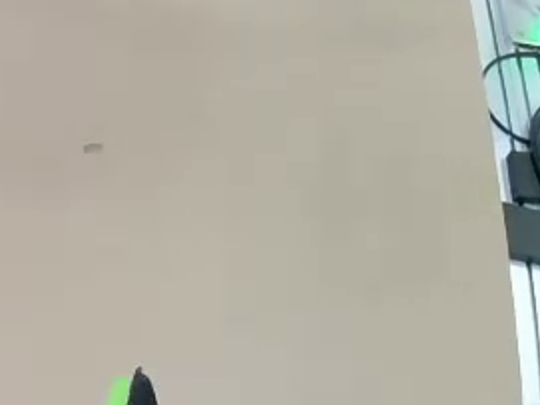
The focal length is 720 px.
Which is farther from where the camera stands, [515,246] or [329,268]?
[515,246]

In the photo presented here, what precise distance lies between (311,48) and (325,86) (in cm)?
4.4

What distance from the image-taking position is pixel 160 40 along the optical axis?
64.9 centimetres

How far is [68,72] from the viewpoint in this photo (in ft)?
2.043

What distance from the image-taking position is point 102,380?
1.664 feet

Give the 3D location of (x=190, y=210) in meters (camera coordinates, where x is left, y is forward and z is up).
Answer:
(0.064, 0.576, -0.007)

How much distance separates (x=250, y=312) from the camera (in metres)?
0.544

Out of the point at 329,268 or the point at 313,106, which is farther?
the point at 313,106

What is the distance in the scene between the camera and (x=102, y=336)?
0.522m

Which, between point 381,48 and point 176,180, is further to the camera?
point 381,48

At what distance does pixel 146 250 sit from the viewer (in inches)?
21.92

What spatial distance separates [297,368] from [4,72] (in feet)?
1.194

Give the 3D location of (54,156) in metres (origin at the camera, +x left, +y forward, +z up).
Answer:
(0.180, 0.584, 0.037)

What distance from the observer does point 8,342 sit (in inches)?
20.09

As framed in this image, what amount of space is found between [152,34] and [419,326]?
13.88 inches

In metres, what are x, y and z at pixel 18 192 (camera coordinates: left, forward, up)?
(0.205, 0.566, 0.007)

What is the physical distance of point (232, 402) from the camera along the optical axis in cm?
51.2

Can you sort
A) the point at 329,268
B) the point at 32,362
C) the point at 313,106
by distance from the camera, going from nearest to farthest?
the point at 32,362, the point at 329,268, the point at 313,106

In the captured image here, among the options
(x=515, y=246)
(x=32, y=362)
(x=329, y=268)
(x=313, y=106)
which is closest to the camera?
(x=32, y=362)

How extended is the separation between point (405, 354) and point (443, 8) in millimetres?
363

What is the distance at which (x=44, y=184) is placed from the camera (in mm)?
572

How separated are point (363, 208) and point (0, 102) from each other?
327mm

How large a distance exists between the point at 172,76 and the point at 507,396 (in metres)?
0.393
